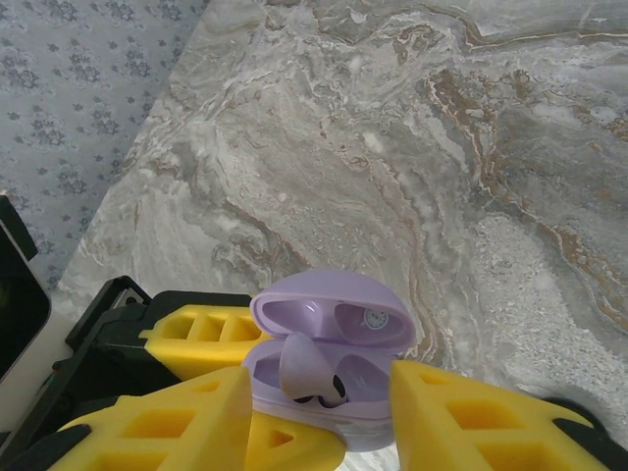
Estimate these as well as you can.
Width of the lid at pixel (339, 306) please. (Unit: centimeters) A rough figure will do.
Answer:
2 centimeters
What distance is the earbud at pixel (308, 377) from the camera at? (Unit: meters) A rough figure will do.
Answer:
0.10 meters
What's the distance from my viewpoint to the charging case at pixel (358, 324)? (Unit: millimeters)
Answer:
107 millimeters
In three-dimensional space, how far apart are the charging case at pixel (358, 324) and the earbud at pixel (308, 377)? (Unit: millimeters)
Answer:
20 millimeters
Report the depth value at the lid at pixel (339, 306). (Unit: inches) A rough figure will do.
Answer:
4 inches
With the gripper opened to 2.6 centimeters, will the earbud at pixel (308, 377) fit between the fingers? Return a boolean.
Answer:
True
